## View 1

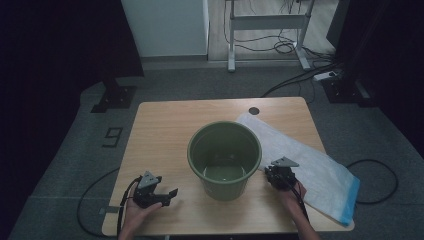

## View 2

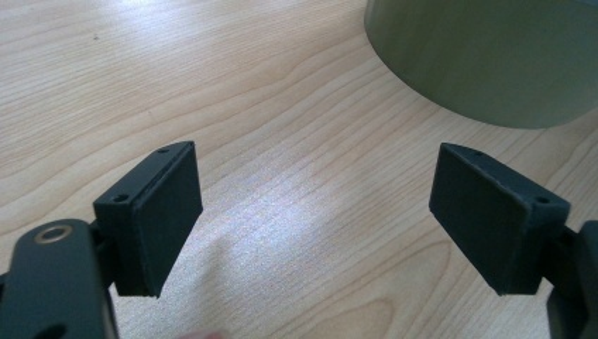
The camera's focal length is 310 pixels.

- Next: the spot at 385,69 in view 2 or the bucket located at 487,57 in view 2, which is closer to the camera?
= bucket located at 487,57 in view 2
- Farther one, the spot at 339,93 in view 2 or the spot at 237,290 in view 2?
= spot at 339,93 in view 2
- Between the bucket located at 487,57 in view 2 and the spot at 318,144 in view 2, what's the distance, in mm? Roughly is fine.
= 90
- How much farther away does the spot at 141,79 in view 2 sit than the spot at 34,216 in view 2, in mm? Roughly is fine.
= 43
